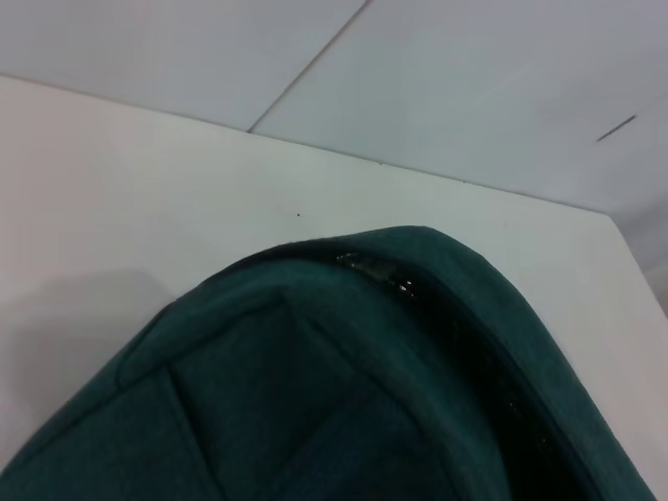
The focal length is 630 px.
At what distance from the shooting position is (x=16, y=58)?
1.088 ft

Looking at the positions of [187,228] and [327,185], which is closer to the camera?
[187,228]

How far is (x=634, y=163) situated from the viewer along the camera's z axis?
2.397ft

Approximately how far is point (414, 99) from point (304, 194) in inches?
4.42

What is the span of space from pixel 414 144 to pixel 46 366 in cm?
36.1

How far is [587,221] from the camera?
0.823 metres

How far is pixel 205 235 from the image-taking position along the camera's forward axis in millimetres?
377

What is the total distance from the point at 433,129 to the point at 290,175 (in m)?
0.141

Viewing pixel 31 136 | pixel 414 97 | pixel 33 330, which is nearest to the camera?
pixel 33 330

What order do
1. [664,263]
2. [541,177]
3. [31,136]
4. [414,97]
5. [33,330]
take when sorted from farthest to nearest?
[664,263] → [541,177] → [414,97] → [31,136] → [33,330]

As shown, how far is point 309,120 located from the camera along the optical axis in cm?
46.5

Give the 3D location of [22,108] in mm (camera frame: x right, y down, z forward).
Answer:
(-160, -76, 336)

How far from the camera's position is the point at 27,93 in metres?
0.343

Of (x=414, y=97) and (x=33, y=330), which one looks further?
(x=414, y=97)

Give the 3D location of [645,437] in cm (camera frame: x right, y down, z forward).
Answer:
(31.2, 18.1, 63.0)

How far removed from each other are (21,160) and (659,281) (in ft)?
4.329

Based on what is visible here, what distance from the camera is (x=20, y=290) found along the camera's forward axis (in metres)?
0.286

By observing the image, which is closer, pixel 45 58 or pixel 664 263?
pixel 45 58

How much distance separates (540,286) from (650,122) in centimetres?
19.7

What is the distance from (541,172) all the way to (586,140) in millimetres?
60

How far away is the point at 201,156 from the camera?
409 millimetres

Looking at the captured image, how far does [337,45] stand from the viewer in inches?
15.73

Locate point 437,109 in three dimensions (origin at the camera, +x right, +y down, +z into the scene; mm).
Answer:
(87, -114, 503)
